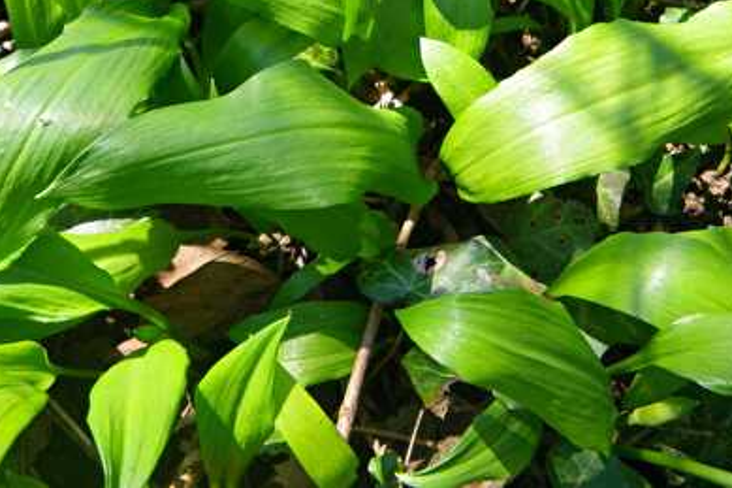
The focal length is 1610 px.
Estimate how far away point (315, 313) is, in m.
0.648
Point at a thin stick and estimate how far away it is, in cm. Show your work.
Location: (72, 428)
Opposite edges: (47, 398), (96, 458)
Apparent size = sqrt((96 - 47)**2 + (458 - 398)**2) = 77 px
True size ~ 3.1 cm
Depth = focal length * true size / apparent size = 1610 * 3.1 / 77 = 64.8 cm
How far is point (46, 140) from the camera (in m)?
0.605
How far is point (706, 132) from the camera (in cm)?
62.7
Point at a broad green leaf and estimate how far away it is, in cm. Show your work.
Location: (253, 149)
Opposite edges: (42, 195), (418, 134)
Apparent size = sqrt((418 - 42)**2 + (195 - 134)**2) = 381 px
True size ~ 14.2 cm
Depth = focal length * true size / apparent size = 1610 * 14.2 / 381 = 60.0 cm
